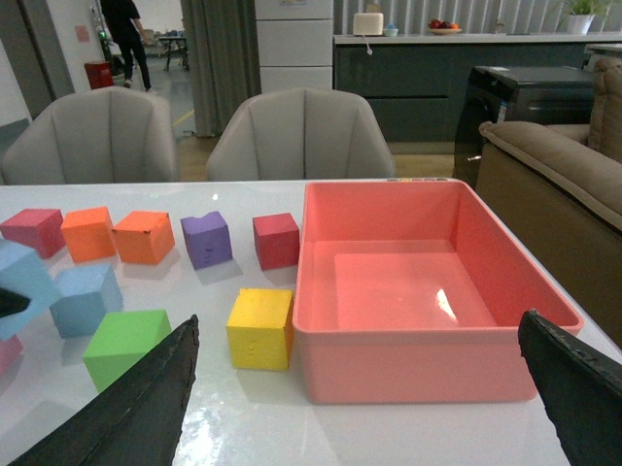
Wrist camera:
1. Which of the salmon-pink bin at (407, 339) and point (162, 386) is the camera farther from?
the salmon-pink bin at (407, 339)
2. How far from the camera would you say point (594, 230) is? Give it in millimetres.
1015 mm
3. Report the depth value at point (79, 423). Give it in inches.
2.6 in
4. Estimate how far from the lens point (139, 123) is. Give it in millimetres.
1031 mm
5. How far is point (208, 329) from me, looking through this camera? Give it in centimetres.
47.0 cm
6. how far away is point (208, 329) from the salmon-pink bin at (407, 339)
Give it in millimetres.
256 mm
